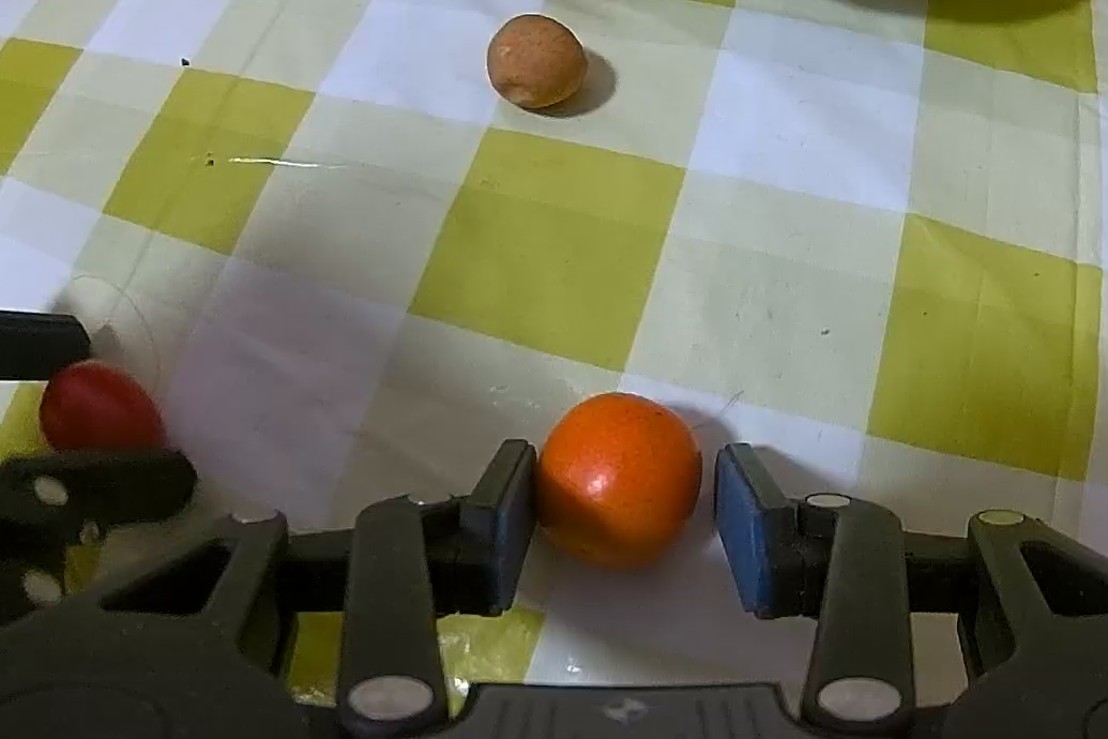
> width of the orange at <619, 468>? In metres, please.
0.029 meters.
